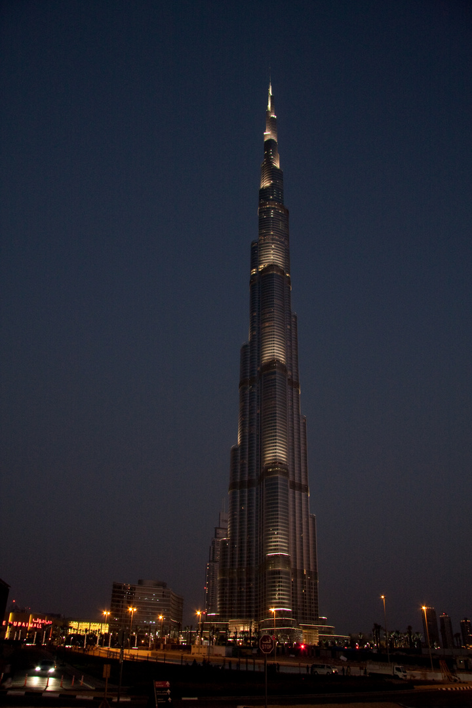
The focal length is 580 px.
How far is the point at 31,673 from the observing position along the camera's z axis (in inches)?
2483

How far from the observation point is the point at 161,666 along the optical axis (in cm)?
6169

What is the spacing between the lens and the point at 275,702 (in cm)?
4166

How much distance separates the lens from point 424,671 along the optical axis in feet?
259

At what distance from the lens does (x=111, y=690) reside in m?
48.3

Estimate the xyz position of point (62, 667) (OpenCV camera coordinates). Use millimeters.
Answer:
(-22014, 39741, 73312)

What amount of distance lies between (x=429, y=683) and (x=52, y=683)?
43746mm

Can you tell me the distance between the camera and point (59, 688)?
155ft

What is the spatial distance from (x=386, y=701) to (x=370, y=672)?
33.8 m

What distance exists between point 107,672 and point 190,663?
49519 mm

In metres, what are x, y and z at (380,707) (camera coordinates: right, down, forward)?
(10.03, 24.54, 40.06)

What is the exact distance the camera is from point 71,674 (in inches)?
2532

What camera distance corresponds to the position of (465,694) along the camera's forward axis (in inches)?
2053

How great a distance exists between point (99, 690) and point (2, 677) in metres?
11.5

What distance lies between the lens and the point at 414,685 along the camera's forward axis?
6450 cm

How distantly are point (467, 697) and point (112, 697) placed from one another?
30.0 metres

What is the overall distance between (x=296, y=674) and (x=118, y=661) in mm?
21904

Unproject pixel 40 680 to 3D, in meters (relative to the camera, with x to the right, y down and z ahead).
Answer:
(-18.42, 30.86, 54.53)
